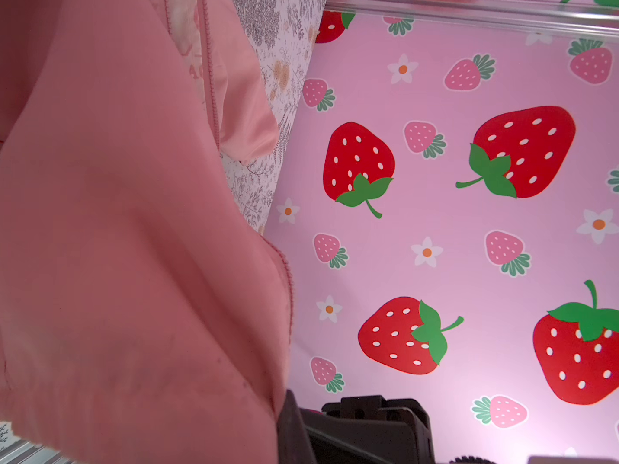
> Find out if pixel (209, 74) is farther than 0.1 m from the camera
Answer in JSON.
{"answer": true}
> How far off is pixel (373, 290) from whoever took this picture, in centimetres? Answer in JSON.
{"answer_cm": 70.7}
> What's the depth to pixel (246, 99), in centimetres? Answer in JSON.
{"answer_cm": 38.1}
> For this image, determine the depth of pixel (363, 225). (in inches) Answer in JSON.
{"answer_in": 28.1}
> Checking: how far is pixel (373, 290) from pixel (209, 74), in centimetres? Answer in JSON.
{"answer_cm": 58.1}
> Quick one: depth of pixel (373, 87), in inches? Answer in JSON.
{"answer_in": 28.1}
